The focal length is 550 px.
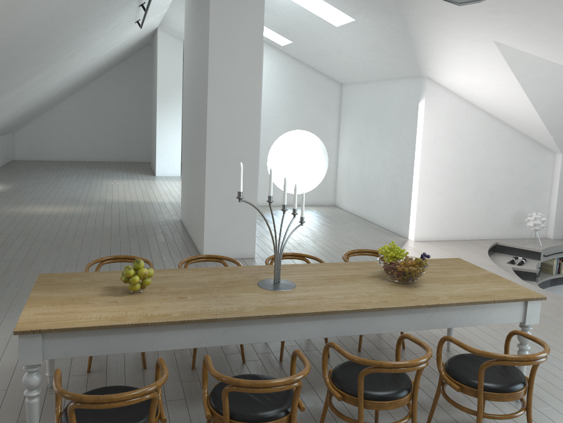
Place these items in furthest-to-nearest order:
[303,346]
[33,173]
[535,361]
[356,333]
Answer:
[33,173] > [303,346] > [356,333] > [535,361]

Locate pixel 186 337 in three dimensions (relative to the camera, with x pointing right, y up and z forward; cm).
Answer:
(-54, -72, 318)

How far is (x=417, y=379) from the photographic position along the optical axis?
123 inches

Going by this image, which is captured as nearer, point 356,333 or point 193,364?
point 356,333

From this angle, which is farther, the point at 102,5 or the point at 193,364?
the point at 102,5

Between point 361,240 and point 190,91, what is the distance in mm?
3569

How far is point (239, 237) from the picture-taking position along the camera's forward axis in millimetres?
7412

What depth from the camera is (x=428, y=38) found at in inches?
272

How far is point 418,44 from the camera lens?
7.28 meters

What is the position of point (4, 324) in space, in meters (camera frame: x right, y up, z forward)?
(-2.47, -1.00, 4.93)

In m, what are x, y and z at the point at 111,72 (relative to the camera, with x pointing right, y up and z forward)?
(-5.83, 4.76, 18.66)

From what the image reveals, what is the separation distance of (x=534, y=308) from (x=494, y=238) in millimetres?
5871

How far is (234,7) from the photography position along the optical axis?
22.4ft

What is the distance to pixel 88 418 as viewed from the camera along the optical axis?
2658mm

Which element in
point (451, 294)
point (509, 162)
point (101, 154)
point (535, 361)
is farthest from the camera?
point (101, 154)

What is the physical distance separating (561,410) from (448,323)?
1095 mm

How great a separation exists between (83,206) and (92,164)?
783 cm

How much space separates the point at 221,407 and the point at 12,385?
1912mm

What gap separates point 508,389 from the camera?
320 cm

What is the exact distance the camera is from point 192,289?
143 inches

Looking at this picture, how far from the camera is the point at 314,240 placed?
872 centimetres

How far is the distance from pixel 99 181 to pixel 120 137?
5400 millimetres

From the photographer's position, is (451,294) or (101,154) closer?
(451,294)
